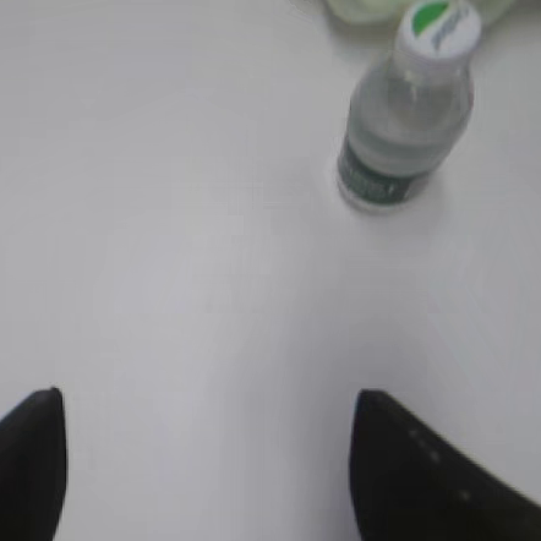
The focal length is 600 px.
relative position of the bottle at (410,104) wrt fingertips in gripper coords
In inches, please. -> right by 3.8, up by 1.9, forward by 7.6
